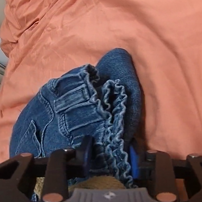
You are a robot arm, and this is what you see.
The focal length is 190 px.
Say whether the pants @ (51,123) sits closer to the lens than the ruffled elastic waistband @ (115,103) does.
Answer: no
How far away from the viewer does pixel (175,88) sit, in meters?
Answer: 0.139 meters
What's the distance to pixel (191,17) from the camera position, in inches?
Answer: 5.5 inches
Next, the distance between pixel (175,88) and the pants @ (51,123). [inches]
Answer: 4.2 inches
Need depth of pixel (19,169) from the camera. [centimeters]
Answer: 7.4 centimeters
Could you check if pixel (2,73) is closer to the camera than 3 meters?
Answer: yes
